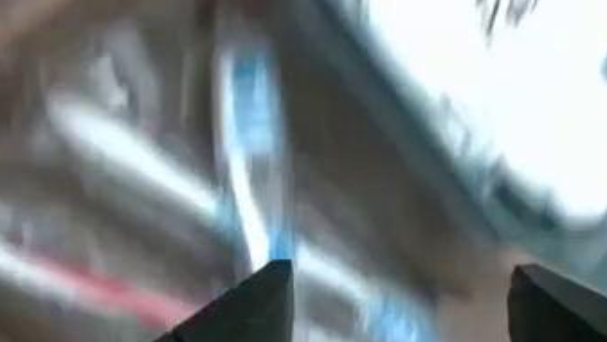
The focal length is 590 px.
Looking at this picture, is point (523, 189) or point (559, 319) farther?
point (523, 189)

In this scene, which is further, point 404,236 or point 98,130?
point 404,236

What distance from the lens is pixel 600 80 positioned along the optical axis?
0.191 meters

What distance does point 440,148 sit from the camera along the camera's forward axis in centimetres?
19.0

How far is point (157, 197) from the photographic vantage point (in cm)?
20.0

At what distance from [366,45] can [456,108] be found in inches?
1.37

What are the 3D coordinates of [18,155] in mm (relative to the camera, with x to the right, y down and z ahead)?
(-88, -5, 186)

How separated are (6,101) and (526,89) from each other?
0.533 ft

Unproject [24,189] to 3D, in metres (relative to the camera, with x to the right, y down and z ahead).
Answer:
(-0.086, 0.006, 0.187)

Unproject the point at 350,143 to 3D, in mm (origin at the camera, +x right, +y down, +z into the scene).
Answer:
(18, -10, 216)

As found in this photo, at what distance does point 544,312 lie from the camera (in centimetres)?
8.6

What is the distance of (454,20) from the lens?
177 millimetres

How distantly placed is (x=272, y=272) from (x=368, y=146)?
0.125 metres

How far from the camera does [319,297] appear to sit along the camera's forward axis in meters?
0.208

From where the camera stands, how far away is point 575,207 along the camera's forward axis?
22.1 cm

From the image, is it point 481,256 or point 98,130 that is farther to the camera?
point 481,256

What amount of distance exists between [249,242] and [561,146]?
117 mm

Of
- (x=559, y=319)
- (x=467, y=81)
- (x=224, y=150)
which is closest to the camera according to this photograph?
(x=559, y=319)

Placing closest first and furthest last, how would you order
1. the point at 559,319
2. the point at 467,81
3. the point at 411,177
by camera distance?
the point at 559,319 → the point at 467,81 → the point at 411,177

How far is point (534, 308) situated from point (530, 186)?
0.139 m

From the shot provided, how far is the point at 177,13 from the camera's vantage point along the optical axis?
0.204 meters

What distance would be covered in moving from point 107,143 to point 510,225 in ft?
0.493

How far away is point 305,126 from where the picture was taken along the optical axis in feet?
0.695
